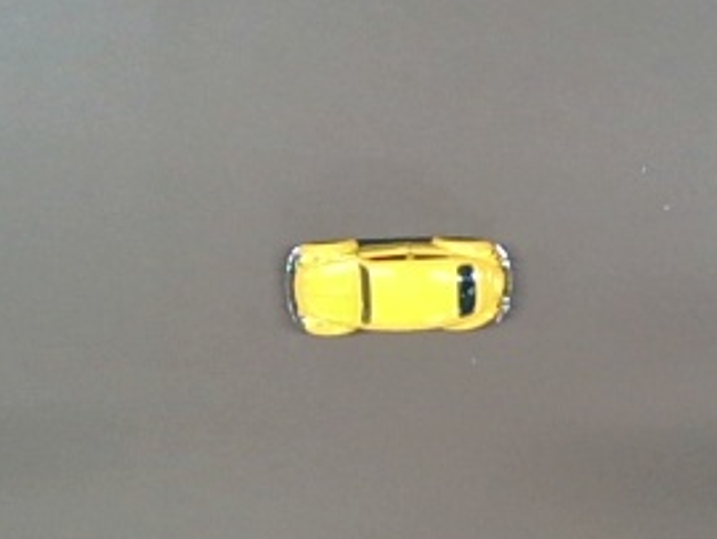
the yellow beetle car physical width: 0.045 m
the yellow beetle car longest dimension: 0.111 m
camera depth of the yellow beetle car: 0.497 m
